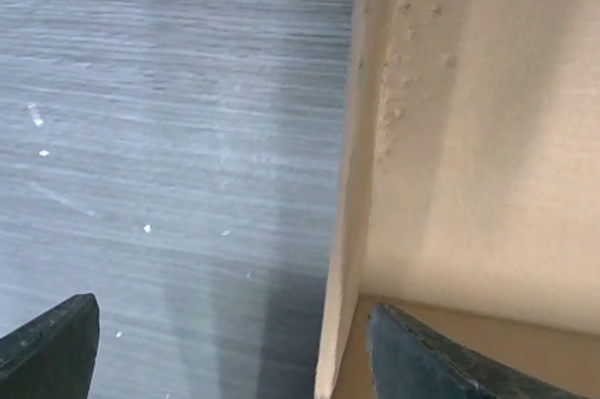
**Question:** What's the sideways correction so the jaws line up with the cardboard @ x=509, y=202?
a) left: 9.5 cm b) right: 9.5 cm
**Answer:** b

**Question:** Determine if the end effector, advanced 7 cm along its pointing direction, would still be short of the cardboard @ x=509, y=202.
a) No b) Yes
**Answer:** a

